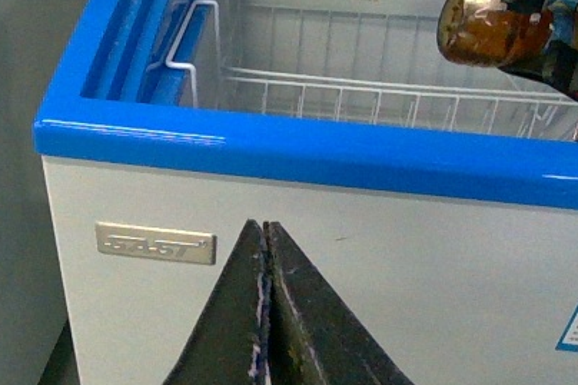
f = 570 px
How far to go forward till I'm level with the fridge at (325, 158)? ~15.8 cm
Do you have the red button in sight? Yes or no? no
